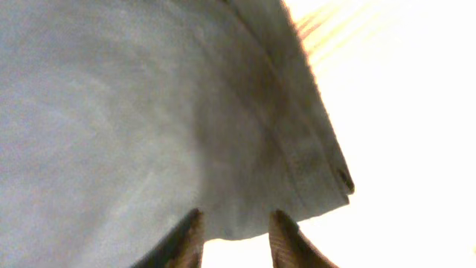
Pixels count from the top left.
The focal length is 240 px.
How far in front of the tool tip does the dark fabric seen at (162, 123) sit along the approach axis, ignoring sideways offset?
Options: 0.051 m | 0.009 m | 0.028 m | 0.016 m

0.051 m

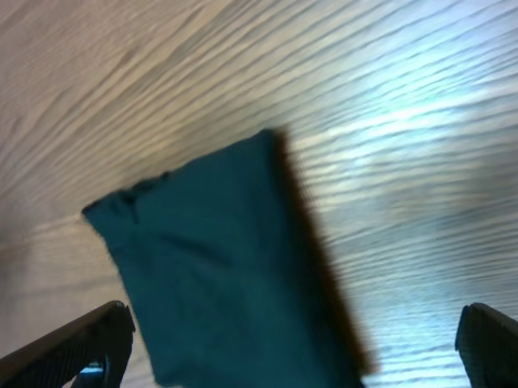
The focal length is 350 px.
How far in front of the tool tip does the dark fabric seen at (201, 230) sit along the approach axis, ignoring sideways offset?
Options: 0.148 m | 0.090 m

0.148 m

